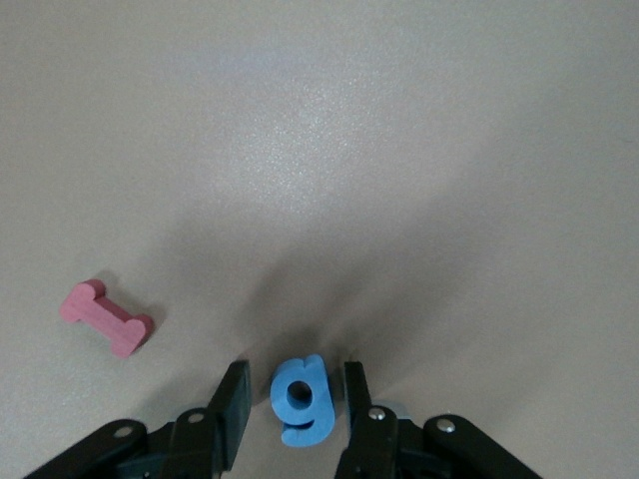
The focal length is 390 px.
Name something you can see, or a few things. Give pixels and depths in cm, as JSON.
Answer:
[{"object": "blue letter", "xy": [301, 398], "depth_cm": 15.7}]

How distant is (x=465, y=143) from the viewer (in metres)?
0.153

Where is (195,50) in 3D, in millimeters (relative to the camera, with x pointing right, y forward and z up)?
(-48, 146, 73)

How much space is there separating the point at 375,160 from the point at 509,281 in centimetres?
7.4

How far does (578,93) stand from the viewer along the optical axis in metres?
0.153

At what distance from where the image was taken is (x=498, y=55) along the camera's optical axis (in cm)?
15.1

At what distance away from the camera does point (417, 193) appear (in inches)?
6.04

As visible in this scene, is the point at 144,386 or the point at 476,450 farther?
the point at 144,386

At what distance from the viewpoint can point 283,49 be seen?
0.147 metres

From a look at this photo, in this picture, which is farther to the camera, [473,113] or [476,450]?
[473,113]

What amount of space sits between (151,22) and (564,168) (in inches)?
6.75

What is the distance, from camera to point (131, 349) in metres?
0.145

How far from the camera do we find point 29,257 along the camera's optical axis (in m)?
0.148

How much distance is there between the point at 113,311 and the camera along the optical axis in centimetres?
14.6

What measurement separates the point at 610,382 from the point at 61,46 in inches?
10.16

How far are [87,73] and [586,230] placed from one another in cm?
20.7

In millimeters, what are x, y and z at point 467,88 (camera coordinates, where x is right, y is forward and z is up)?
(58, 151, 60)

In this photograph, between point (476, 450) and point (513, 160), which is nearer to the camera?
point (476, 450)
